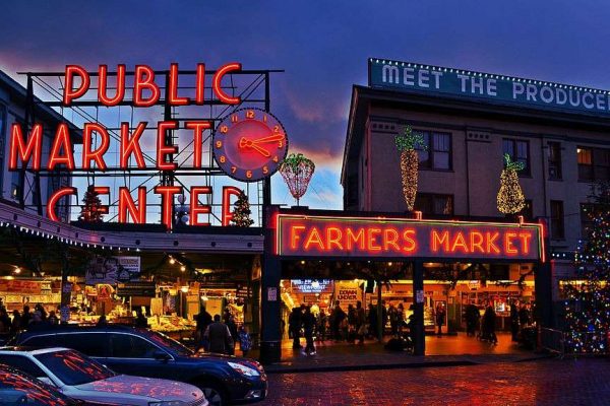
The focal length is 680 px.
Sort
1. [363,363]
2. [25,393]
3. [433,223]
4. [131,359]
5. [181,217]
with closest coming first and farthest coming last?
[25,393] < [131,359] < [363,363] < [433,223] < [181,217]

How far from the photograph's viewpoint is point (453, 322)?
37.1m

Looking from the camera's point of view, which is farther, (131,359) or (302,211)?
(302,211)

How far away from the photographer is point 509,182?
29.7 m

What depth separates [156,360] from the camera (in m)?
12.7

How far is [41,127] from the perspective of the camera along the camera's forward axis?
31.9m

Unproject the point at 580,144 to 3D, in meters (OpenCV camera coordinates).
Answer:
(13.46, -2.86, 33.41)

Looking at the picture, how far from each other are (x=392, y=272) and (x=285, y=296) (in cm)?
893

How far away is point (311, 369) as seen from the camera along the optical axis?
2152 cm

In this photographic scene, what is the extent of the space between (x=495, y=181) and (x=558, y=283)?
5.91 m

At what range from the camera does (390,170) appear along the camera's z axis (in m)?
30.4

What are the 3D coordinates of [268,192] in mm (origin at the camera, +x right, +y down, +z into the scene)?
(-1536, -454, 29047)

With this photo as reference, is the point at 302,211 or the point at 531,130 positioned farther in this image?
the point at 531,130

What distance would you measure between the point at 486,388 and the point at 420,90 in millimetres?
18492

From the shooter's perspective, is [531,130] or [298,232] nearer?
[298,232]

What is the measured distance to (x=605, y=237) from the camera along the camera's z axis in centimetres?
2494

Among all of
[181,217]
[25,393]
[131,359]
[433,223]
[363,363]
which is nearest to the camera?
[25,393]

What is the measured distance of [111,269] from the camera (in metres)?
22.8

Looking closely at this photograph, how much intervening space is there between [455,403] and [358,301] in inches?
785

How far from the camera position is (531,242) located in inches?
1097

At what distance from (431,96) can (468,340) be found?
37.7 ft

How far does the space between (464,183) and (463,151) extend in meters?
1.47

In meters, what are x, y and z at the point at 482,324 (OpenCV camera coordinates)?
(8.20, 5.61, 31.53)
